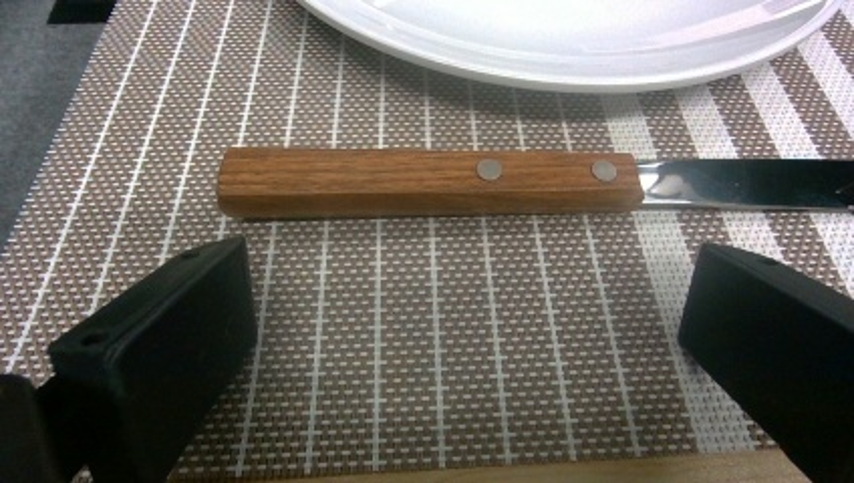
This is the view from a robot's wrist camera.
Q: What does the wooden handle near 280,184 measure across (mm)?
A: approx. 14 millimetres
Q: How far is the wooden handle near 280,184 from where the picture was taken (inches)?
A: approx. 3.9 inches
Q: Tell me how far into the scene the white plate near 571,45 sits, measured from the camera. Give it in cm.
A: approx. 13.2 centimetres
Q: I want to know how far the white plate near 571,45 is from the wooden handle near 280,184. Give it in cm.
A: approx. 9.6 centimetres
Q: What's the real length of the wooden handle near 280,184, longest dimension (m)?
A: approx. 0.096 metres
